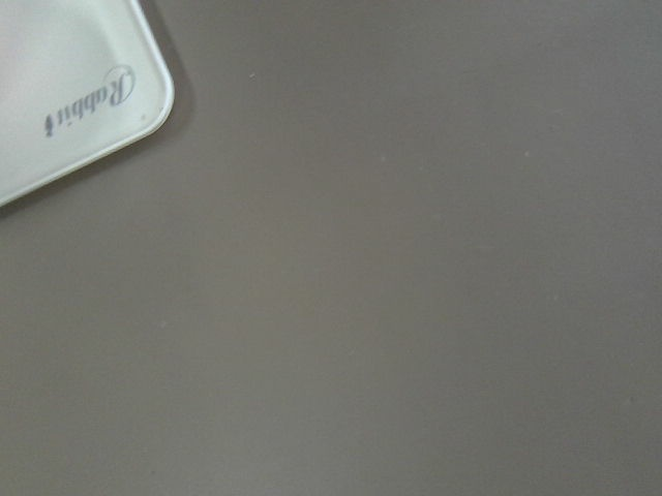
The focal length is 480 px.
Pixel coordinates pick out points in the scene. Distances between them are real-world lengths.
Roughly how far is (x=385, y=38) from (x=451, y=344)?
0.21 meters

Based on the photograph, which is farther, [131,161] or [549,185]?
[131,161]

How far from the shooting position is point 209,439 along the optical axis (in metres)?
0.36

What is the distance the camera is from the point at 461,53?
12.46 inches

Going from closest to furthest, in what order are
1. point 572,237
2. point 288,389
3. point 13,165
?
point 572,237 → point 288,389 → point 13,165

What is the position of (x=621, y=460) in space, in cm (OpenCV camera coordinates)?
(18.9, 13.7, 31.2)

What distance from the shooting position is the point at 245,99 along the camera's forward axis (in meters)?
0.34

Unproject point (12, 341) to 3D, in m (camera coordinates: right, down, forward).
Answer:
(-0.257, 0.073, 0.387)

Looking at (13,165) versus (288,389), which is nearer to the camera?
(288,389)

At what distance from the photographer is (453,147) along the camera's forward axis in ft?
1.05

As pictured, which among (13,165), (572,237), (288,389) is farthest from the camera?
(13,165)

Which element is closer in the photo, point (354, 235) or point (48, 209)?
point (354, 235)

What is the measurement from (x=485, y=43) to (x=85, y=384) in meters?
0.39

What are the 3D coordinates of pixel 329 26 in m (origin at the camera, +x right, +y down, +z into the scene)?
(-0.001, -0.154, 0.331)

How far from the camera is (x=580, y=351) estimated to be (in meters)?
0.31

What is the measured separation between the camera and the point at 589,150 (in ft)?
1.00

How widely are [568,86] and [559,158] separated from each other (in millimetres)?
46

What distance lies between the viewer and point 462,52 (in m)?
0.32

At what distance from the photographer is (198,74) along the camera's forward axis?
0.35 metres

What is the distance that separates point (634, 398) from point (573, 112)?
188 mm

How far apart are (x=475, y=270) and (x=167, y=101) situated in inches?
9.85

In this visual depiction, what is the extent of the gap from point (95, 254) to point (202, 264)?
0.09 metres

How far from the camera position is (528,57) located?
30.9 cm
